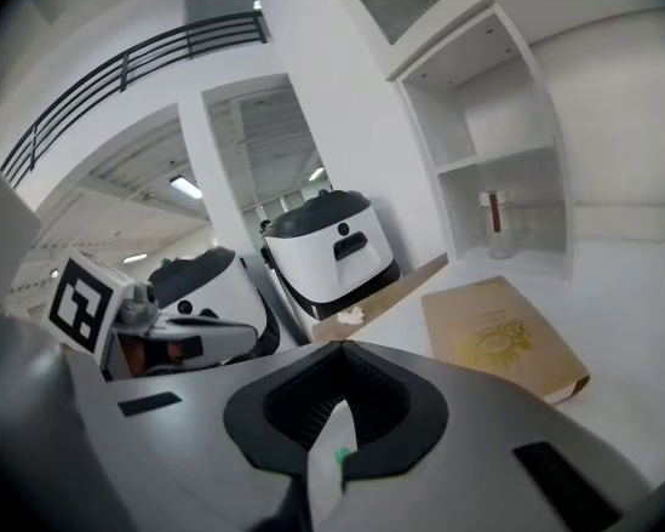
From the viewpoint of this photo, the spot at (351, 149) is 94.4cm away.
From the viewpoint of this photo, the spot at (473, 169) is 39.9cm away.
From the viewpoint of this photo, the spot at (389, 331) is 33.4cm away.
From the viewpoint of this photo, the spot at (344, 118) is 84.4cm away.
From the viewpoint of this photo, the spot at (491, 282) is 24.5cm away.
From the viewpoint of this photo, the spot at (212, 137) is 107.6cm away.
